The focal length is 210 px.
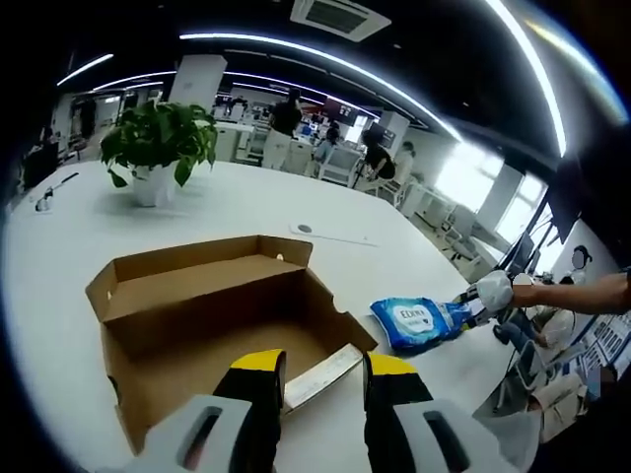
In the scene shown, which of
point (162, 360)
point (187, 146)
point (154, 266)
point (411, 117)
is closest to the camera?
point (162, 360)

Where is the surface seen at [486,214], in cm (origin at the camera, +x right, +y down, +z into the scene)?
(346.3, -89.6, 339.7)

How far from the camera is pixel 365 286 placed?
47.4 centimetres

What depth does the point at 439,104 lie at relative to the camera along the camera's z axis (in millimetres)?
3096

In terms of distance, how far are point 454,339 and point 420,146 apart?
19.163 feet

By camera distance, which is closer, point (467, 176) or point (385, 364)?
point (385, 364)

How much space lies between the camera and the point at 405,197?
12.032ft

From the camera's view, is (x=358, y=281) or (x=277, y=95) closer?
(x=358, y=281)

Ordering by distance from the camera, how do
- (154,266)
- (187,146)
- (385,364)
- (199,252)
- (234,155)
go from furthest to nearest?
1. (234,155)
2. (187,146)
3. (199,252)
4. (154,266)
5. (385,364)

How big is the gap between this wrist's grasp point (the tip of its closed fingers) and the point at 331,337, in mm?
176

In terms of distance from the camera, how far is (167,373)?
0.568 feet

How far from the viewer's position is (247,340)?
0.876 ft

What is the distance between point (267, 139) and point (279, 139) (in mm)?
183

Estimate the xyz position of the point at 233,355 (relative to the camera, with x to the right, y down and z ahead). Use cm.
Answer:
(-12.5, 13.5, 24.0)

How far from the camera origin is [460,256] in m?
2.43

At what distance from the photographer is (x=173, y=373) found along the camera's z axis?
6.99 inches

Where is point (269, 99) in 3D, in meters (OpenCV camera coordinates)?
(-1.605, -4.570, 4.614)

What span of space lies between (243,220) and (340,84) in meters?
5.50

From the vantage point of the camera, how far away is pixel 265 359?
8.2cm

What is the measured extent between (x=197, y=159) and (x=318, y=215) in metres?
0.43

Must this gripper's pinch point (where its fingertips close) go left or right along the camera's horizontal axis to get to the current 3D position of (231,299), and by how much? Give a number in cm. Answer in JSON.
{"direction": "left", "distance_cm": 11.4}

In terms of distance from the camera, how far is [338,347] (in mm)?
280

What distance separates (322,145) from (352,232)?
7.559 ft

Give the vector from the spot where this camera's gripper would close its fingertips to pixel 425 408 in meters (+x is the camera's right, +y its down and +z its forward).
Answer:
(0.038, 0.004, -0.072)

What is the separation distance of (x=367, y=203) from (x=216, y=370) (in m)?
1.00

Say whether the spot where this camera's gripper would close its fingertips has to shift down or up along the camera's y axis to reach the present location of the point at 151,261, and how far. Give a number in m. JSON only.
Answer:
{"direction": "up", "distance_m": 0.041}

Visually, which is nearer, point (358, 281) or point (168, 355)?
point (168, 355)
